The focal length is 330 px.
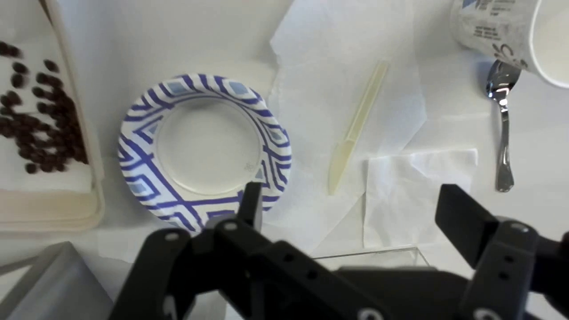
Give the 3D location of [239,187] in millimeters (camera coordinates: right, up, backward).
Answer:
(-50, -27, -343)

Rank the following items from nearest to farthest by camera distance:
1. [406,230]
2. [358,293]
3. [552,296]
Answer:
[358,293] → [552,296] → [406,230]

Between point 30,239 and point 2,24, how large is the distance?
218 mm

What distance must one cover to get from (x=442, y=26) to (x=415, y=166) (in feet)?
0.456

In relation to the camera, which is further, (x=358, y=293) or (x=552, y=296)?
(x=552, y=296)

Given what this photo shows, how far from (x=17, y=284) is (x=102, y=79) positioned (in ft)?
0.676

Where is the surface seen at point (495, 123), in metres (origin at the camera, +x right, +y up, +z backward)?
(0.215, 0.039, -0.337)

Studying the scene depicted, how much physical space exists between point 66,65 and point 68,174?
0.108 m

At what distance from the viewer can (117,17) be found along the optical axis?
27.0 cm

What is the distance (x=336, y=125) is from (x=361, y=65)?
0.200ft

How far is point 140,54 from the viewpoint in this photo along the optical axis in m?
0.283

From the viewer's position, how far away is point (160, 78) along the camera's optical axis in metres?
0.293

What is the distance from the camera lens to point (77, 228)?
30.2 centimetres

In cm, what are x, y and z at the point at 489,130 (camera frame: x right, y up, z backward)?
(21.1, 3.3, -34.0)

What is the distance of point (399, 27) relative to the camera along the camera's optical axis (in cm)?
29.1

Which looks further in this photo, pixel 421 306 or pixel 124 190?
pixel 124 190

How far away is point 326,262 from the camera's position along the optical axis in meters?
0.398

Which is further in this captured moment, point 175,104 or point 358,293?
point 175,104

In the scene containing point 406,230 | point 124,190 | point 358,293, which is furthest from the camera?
point 406,230

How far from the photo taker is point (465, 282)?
0.090 metres

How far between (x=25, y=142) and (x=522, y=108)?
1.581 ft

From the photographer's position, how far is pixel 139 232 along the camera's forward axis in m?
0.359

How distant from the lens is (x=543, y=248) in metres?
0.113
